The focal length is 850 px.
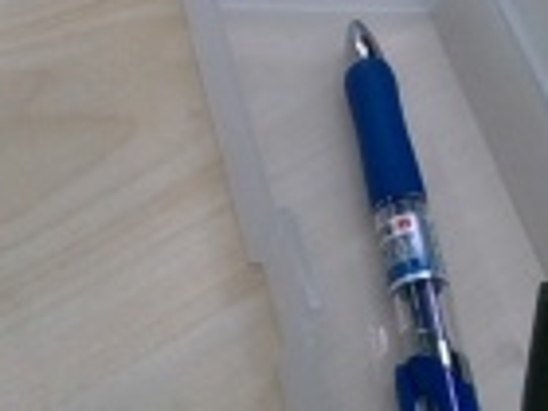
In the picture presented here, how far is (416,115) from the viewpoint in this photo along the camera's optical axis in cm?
21.4

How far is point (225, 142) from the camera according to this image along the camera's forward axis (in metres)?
0.187

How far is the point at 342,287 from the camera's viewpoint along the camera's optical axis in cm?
17.9

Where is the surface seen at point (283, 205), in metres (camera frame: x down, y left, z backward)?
(0.000, -0.001, -0.188)

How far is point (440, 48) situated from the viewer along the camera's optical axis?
23.1cm

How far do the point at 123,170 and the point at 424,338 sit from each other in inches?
2.78

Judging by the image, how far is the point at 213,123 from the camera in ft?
0.638

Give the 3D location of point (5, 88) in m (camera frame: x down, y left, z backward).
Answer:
(-0.026, 0.059, -0.184)

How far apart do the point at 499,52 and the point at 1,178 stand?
0.394ft

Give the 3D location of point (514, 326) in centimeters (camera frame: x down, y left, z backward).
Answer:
(2.6, -5.0, -18.6)

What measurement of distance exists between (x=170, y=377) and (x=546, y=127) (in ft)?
0.335

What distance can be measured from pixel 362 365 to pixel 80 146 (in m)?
0.075

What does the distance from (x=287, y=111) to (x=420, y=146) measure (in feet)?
0.107

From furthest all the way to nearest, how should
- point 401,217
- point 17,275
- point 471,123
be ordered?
point 471,123, point 401,217, point 17,275

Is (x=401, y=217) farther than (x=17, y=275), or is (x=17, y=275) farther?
(x=401, y=217)

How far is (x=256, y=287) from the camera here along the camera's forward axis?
17.4cm

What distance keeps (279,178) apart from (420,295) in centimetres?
4.2

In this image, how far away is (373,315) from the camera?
0.582 feet

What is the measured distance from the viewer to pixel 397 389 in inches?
6.44

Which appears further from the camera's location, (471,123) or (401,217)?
(471,123)

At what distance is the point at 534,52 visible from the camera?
20.6cm

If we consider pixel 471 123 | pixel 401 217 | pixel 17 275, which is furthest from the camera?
pixel 471 123
